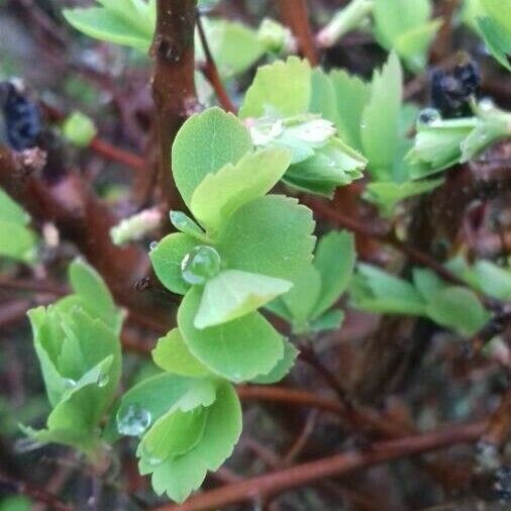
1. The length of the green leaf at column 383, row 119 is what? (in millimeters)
18
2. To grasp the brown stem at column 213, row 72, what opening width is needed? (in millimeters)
2
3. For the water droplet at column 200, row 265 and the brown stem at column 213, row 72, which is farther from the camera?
brown stem
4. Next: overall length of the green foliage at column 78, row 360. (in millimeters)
25
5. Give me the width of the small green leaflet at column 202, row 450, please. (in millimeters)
8
